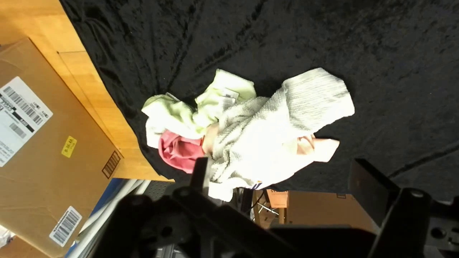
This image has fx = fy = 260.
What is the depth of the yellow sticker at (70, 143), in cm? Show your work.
Real span ≈ 4.6 cm
Endpoints: (65, 156), (73, 137)
Span in pixels = sqrt((73 - 65)^2 + (156 - 137)^2) = 21 px
Distance from the camera = focal length * real span / span in pixels = 260 * 4.6 / 21 = 57.0 cm
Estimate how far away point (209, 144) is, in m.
0.531
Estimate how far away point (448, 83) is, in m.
0.473
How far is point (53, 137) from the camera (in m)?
0.580
